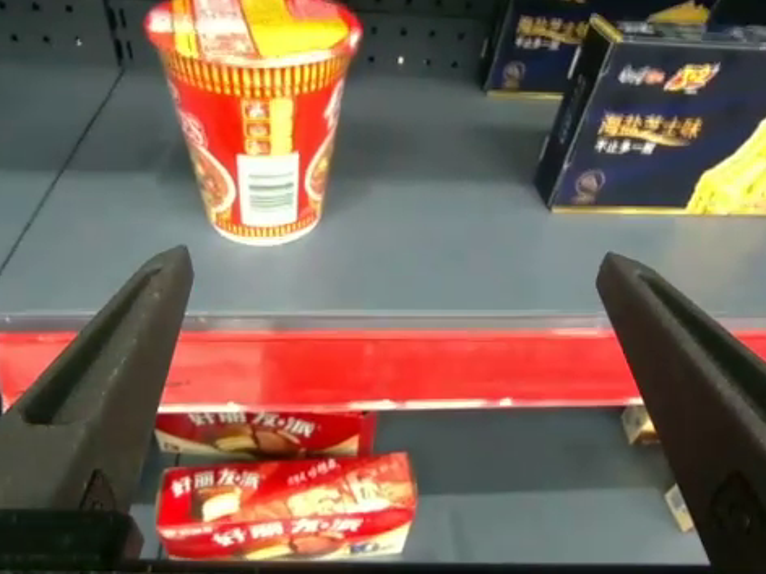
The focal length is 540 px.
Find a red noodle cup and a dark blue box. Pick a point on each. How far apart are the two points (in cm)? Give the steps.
Red noodle cup: at (258, 111), depth ≈ 23.5 cm
Dark blue box: at (713, 120), depth ≈ 29.5 cm
Difference in the image plane ≈ 24.0 cm
Depth difference = 29.5 − 23.5 = 6.0 cm
Straight-line distance = √(difference in the image plane² + depth difference²) = √(24.0² + 6.0²) = 24.7 cm
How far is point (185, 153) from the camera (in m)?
0.35
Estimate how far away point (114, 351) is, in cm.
9.0
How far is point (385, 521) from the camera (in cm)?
50.6
